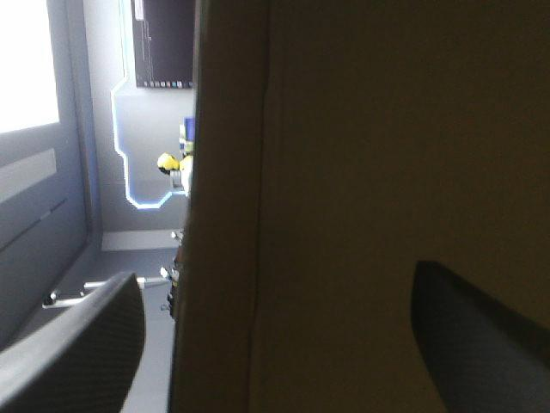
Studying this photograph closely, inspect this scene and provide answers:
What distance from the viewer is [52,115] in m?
4.336

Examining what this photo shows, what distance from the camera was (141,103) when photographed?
5.209 meters

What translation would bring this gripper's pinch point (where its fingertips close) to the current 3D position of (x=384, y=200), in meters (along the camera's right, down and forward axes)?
(0.037, -0.026, 0.025)

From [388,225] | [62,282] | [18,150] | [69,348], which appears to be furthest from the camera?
[62,282]

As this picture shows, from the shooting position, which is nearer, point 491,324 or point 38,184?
point 491,324

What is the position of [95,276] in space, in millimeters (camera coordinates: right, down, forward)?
(-2091, 1090, 5102)

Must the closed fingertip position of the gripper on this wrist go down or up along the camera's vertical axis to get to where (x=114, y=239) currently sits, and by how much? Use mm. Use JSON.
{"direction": "down", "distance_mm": 687}

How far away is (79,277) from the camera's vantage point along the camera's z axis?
5.006 meters

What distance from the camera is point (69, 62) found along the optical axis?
489.4 centimetres

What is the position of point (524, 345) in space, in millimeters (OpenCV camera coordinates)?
(44, 28, 75)

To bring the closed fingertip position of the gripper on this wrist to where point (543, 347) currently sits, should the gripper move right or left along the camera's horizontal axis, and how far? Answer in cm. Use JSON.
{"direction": "right", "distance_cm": 4.6}

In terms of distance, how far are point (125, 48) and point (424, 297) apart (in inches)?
213.38

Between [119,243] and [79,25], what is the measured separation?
2704 mm

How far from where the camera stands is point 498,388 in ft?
0.258

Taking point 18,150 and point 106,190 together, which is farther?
point 106,190

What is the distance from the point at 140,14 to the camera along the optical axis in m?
4.875

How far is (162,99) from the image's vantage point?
17.152ft

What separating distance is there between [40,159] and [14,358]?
4809 mm

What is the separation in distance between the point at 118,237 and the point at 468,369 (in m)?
5.953

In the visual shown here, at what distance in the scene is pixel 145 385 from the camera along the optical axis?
12.354ft

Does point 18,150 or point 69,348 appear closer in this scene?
point 69,348

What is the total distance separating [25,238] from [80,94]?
1.847 meters

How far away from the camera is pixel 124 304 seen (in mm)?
106

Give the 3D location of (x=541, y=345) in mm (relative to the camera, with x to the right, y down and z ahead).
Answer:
(48, 28, 75)

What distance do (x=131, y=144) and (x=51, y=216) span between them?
1275mm

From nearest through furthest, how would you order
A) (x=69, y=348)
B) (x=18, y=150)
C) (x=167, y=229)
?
(x=69, y=348) < (x=18, y=150) < (x=167, y=229)

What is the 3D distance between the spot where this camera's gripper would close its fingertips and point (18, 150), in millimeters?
4446
